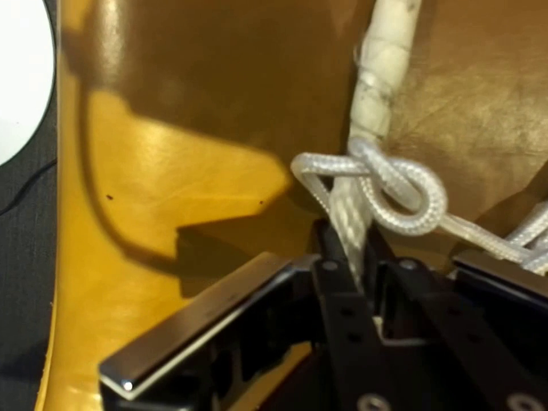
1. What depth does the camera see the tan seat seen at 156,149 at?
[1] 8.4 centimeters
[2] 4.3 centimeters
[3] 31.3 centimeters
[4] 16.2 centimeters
4
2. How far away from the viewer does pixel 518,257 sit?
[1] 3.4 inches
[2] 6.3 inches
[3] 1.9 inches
2
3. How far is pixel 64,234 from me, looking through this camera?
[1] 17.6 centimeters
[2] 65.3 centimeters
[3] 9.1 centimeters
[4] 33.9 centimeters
1
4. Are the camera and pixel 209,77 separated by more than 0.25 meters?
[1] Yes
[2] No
2
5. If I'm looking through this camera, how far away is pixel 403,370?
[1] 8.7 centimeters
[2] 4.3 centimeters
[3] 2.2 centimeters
1
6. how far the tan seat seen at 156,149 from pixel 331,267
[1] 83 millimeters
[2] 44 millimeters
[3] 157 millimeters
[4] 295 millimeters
1
